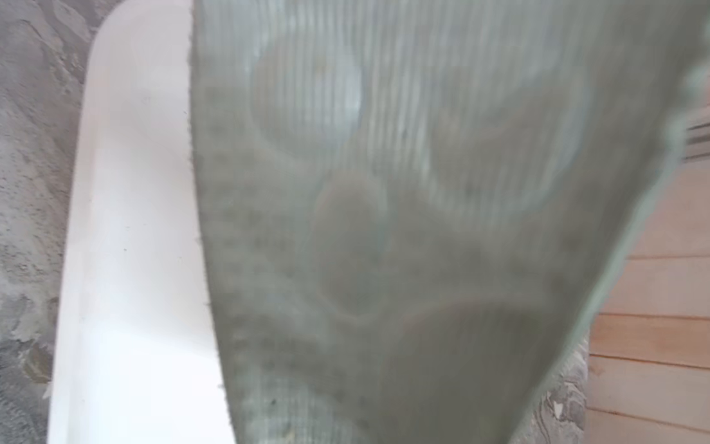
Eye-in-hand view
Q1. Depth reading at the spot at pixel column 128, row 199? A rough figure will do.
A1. 22 cm

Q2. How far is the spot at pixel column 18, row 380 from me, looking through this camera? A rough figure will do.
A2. 19 cm

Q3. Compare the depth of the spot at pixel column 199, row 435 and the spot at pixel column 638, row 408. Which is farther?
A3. the spot at pixel column 638, row 408

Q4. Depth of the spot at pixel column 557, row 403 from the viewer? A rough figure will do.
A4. 57 cm

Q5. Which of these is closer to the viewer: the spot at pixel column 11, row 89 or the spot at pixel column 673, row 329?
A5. the spot at pixel column 11, row 89

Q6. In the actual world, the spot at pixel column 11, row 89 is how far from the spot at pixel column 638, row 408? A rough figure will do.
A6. 74 cm

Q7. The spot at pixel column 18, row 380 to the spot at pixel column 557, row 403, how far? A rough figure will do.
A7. 56 cm

